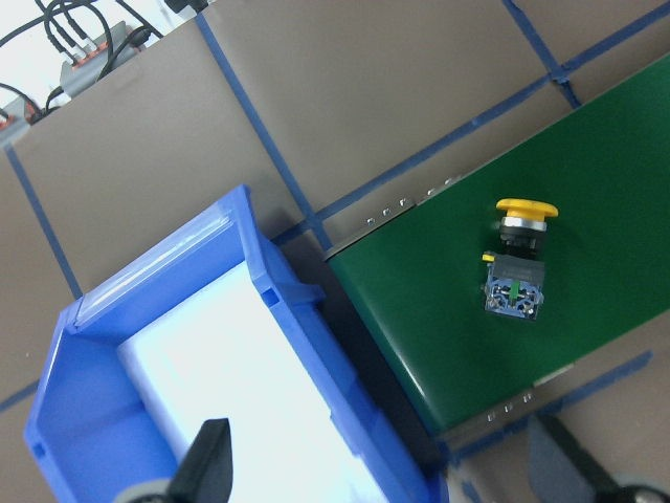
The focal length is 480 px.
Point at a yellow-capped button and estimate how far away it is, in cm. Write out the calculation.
Location: (521, 209)
Edges: (496, 204), (557, 214)
Size in the image = √((557 - 496)² + (214 - 204)²) = 62 px
Actual size ≈ 4.1 cm
Distance from the camera = focal length × actual size / size in the image = 480 × 4.1 / 62 = 31.7 cm
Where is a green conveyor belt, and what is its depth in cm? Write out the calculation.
Location: (412, 277)
Edges: (498, 158), (607, 341)
Size in the image = √((607 - 498)² + (341 - 158)²) = 213 px
Actual size ≈ 14.6 cm
Distance from the camera = focal length × actual size / size in the image = 480 × 14.6 / 213 = 32.9 cm
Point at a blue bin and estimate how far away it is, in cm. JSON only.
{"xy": [96, 442], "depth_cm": 35.5}
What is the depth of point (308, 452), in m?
0.39
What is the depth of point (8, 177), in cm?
49.4
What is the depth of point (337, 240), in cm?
43.5
